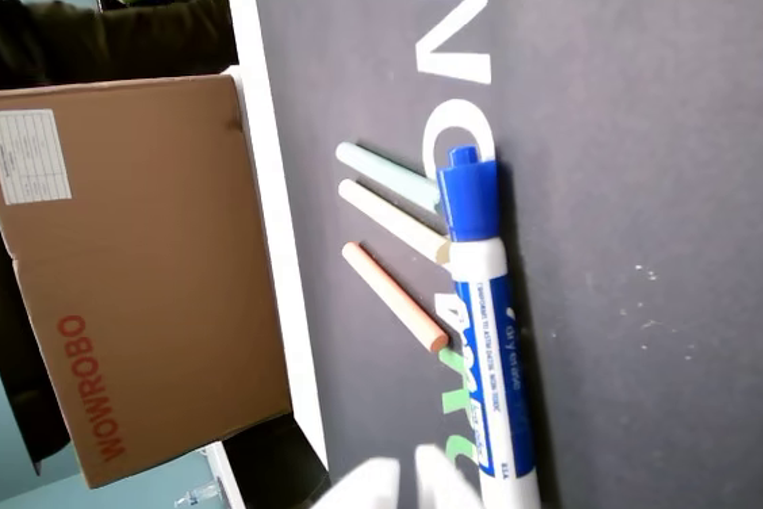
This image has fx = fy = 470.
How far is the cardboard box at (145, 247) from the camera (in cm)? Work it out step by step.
Real span ≈ 38.8 cm
Opposite edges: (93, 83), (208, 443)
Span in the image = √((208 − 93)² + (443 − 83)²) = 378 px
Depth = focal length × real span ÷ span in the image = 470 × 38.8 ÷ 378 = 48.2 cm
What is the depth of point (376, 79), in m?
0.192
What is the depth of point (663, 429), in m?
0.113
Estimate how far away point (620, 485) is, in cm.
12.8
